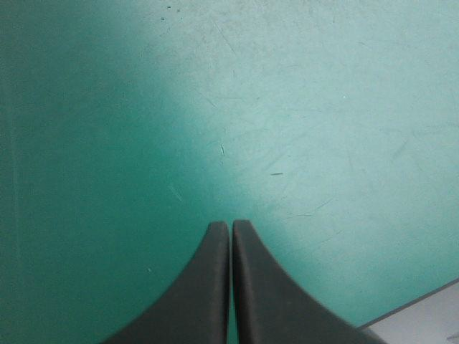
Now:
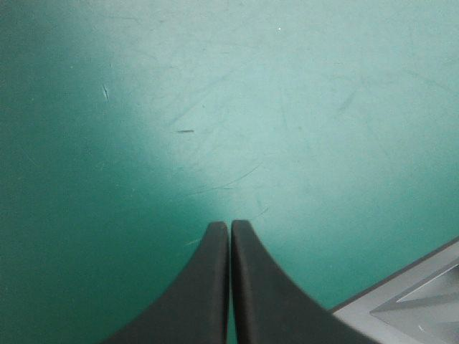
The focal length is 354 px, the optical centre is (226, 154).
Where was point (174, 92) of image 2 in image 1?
[268, 146]
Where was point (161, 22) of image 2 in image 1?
[258, 99]
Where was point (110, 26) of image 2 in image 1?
[224, 104]
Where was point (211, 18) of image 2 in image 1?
[293, 93]
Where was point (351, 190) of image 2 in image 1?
[407, 218]
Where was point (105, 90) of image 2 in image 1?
[221, 147]
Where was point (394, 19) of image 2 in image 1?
[438, 84]
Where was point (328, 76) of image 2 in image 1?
[384, 130]
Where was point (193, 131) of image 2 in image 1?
[282, 174]
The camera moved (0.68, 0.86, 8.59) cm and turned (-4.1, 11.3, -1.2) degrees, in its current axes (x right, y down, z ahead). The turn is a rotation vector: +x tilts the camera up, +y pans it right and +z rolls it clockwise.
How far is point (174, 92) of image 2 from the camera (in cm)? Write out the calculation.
In image 1: (268, 146)
Lens distortion: small
Corrected for the turn = (268, 146) rotated by (4.1, -11.3, 1.2) degrees = (198, 121)
Shift in y = 121 − 92 = 29 px
Pixels from centre = 121 − 154 = -33 px
Depth = (focal length × move down − pixels from centre × move ahead) ÷ shift = (354 × 0.86 − (-33) × 8.59) ÷ 29 = (304.44 − (-283.47)) ÷ 29 = 587.91 ÷ 29 = 20.3 cm
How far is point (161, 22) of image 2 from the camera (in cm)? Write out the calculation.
In image 1: (258, 99)
Lens distortion: small
Corrected for the turn = (258, 99) rotated by (4.1, -11.3, 1.2) degrees = (189, 73)
Shift in y = 73 − 22 = 51 px
Pixels from centre = 73 − 154 = -81 px
Depth = (focal length × move down − pixels from centre × move ahead) ÷ shift = (354 × 0.86 − (-81) × 8.59) ÷ 51 = (304.44 − (-695.79)) ÷ 51 = 1000.23 ÷ 51 = 19.6 cm
